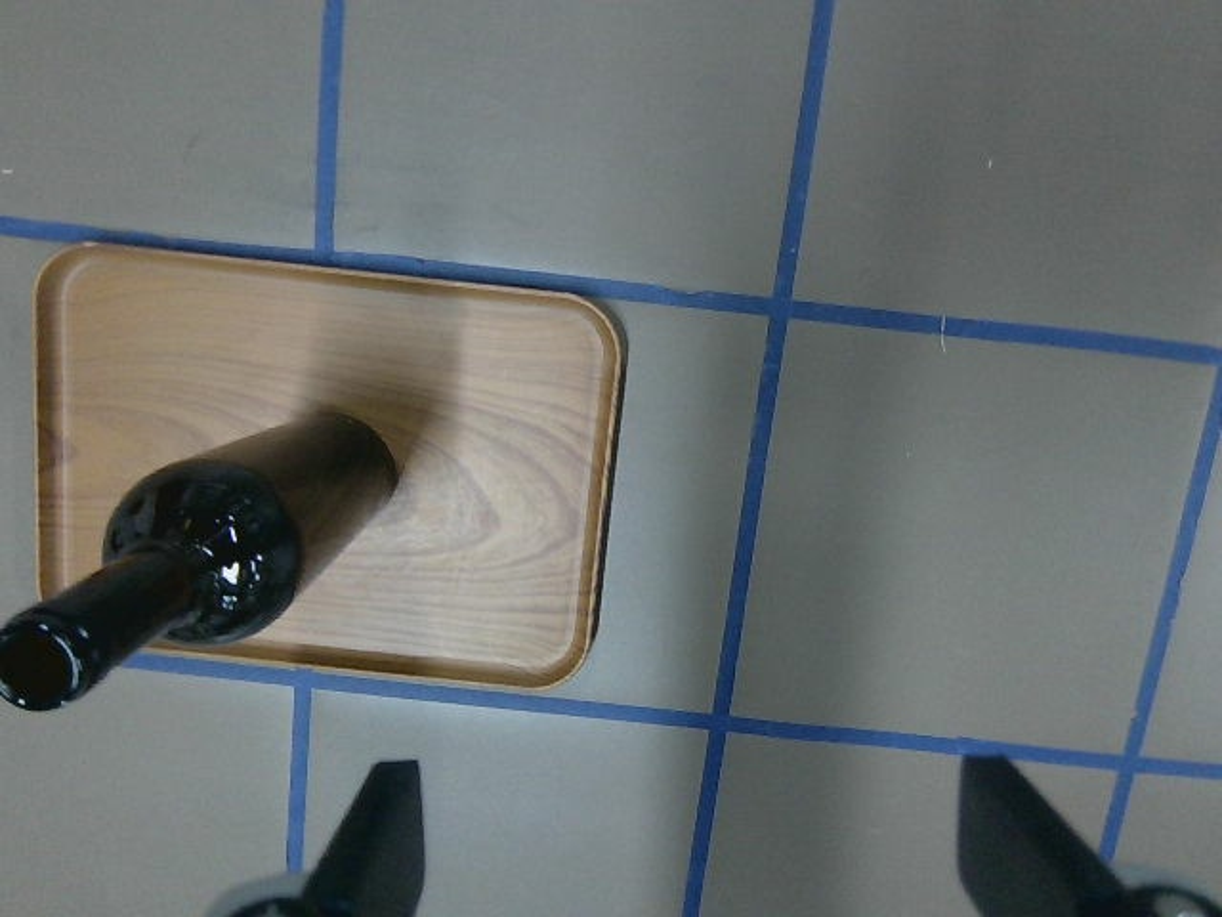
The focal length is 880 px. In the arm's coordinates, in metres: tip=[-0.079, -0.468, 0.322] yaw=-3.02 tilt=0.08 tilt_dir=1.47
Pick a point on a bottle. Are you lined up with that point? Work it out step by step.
Bottle: pixel (214, 543)
Going straight down, the gripper lands at: (649, 454)
Offset right in the picture ≈ -0.159 m
Offset up in the picture ≈ 0.000 m
Picture right, in the arm's axes = (cos(yaw), sin(yaw)) = (cos(-3.02), sin(-3.02)) = (-0.993, -0.121)
Picture up, in the arm's axes = (-sin(yaw), cos(yaw)) = (0.121, -0.993)
Move = offset right · picture right + offset up · picture up = -0.159 · (-0.993, -0.121) + 0.000 · (0.121, -0.993) = (0.158, 0.019) m
Target = tip + move = (-0.079, -0.468) + (0.158, 0.019) = (0.079, -0.449) m
Distance to move = √(0.158² + 0.019²) = 0.159 m
Lined up (within 0.02 m)? 0.159 ≥ 0.02, so no
